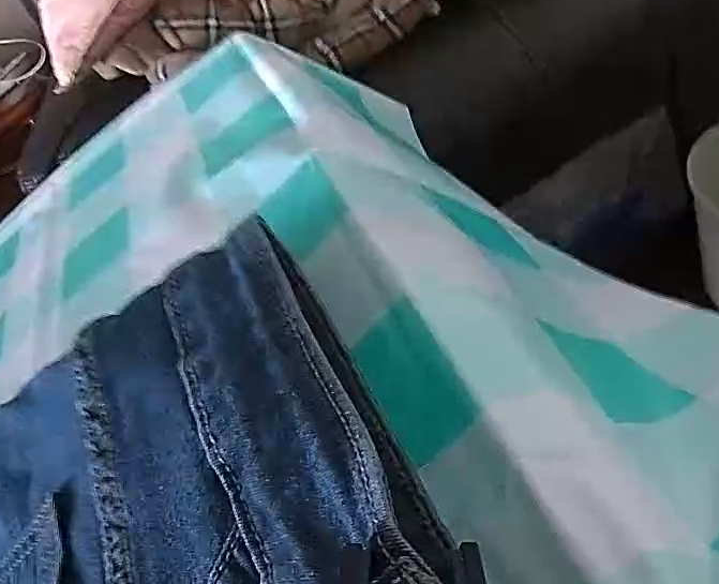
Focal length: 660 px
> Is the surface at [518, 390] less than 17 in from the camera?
Yes.
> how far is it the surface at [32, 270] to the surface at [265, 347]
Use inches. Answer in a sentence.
Going straight from the surface at [32, 270] to the surface at [265, 347] covers 12.2 in.
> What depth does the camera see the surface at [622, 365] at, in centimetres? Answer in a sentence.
The surface at [622, 365] sits 25.1 cm from the camera.
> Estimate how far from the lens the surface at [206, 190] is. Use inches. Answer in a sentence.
The camera sees the surface at [206, 190] at a depth of 14.0 in.
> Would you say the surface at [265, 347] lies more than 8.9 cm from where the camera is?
Yes.
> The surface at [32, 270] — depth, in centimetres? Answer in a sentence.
The range from the camera to the surface at [32, 270] is 42.5 cm.
